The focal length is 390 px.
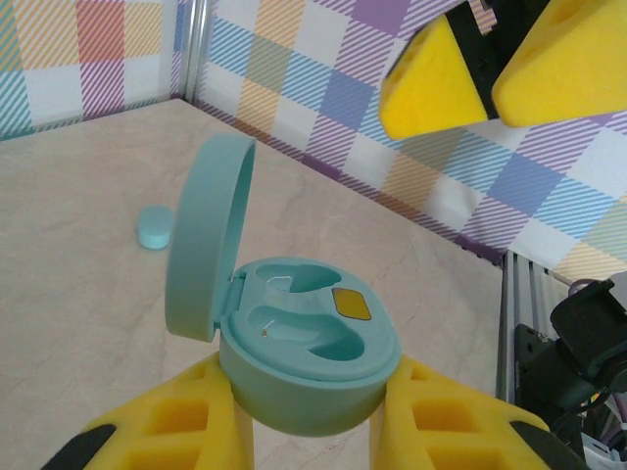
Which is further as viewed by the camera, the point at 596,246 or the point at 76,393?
the point at 596,246

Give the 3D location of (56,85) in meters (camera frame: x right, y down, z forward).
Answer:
(-0.382, -0.229, 0.577)

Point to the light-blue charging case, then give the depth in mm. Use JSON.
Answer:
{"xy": [305, 363], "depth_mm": 69}

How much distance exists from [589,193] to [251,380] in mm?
738

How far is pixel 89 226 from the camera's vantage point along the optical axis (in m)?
0.447

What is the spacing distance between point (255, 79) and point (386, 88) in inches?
25.86

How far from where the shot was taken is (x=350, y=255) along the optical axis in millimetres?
559

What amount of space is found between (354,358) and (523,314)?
594 millimetres

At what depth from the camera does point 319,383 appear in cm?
6.7

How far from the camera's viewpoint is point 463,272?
0.616 m

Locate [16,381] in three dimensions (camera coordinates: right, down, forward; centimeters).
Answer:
(-22.9, 11.4, 29.9)

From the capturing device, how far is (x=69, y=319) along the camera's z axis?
351mm

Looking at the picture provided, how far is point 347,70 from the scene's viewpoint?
2.305 feet

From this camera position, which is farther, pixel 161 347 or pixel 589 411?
pixel 589 411

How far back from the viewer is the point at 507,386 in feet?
1.476

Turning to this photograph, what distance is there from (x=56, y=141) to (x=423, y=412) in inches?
25.39

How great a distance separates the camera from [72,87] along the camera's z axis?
601 millimetres

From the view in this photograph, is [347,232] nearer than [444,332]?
No
